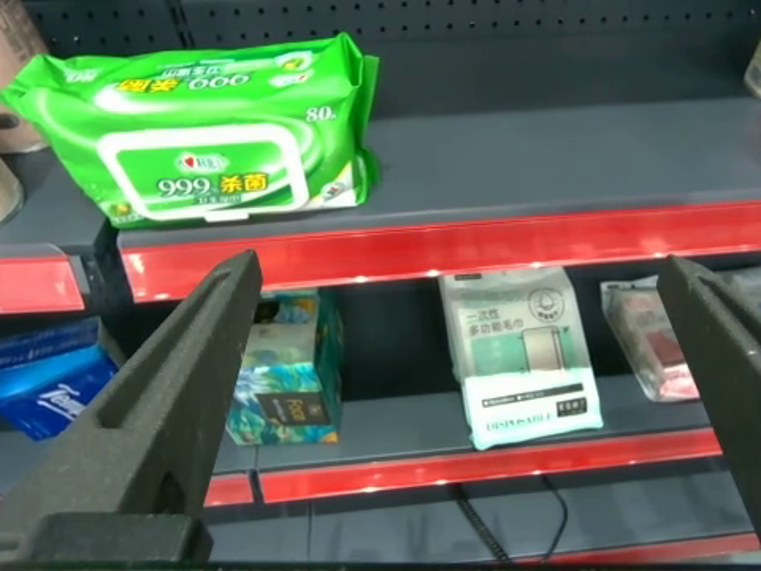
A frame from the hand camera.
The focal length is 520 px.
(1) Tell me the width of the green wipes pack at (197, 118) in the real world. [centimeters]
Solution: 10.8
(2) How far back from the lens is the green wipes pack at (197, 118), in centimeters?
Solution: 30.0
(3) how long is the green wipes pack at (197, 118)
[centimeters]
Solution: 19.1
